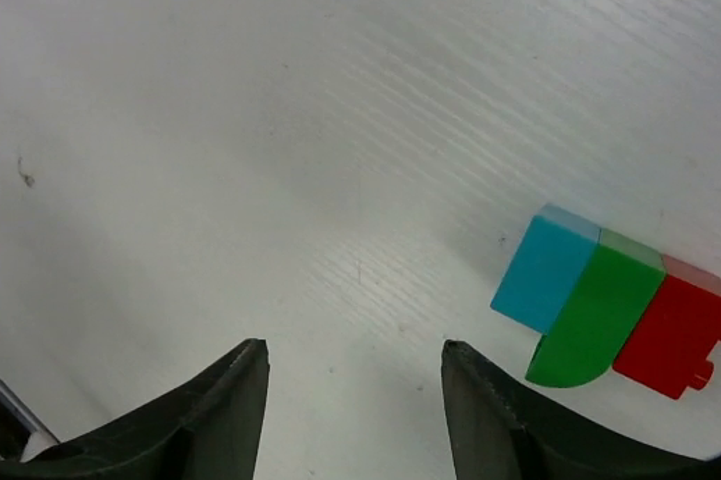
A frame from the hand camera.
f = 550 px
Compared with the jaws, the red lego at column 693, row 312 is further to the right in the image.
from the camera's view, the red lego at column 693, row 312 is, relative to the teal-blue lego at column 560, row 241, on the right.
Horizontal centring requires the green lego at column 622, row 277 to move toward the left.
